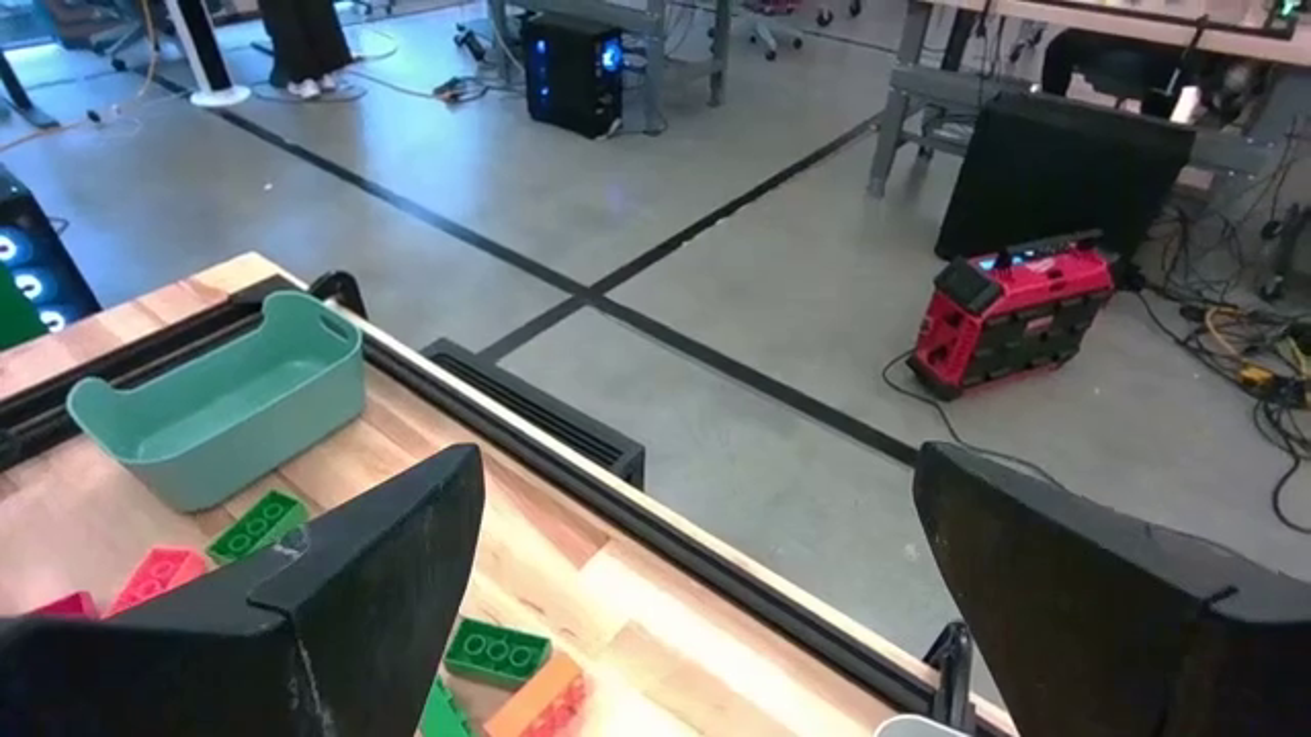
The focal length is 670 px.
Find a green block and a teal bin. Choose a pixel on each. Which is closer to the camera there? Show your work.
Green block: pixel (498, 656), depth ≈ 44.3 cm
Teal bin: pixel (261, 371), depth ≈ 65.4 cm
Compare the depths: 44.3 < 65.4
Closer: green block
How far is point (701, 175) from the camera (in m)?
3.041
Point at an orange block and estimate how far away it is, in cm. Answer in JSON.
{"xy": [543, 705], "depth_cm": 40.2}
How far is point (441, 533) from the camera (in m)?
0.087
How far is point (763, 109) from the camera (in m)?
3.667
